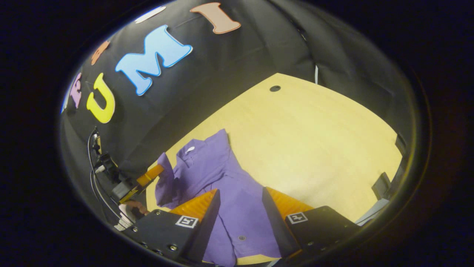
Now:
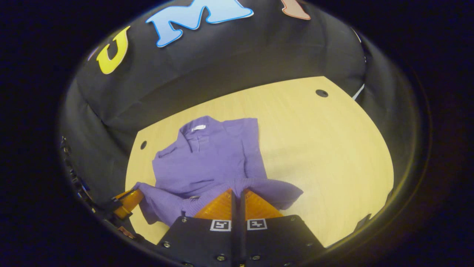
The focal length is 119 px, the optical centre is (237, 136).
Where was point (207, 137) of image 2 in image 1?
[196, 154]
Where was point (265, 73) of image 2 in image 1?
[226, 92]
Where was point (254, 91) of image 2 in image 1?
[223, 109]
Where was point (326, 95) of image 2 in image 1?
[278, 88]
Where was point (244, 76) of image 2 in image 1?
[211, 101]
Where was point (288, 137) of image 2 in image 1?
[252, 134]
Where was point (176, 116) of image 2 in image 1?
[173, 147]
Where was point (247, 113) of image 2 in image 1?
[220, 128]
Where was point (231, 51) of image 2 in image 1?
[191, 85]
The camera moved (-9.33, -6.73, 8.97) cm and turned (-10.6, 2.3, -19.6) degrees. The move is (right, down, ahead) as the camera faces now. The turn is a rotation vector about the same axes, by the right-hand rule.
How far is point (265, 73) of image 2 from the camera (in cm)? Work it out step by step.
Same point in image 1: (226, 92)
Lens distortion: too large to triangulate
Estimated depth ~ 43.1 cm
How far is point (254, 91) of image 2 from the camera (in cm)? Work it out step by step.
Same point in image 1: (223, 109)
Lens distortion: too large to triangulate
Estimated depth ~ 47.7 cm
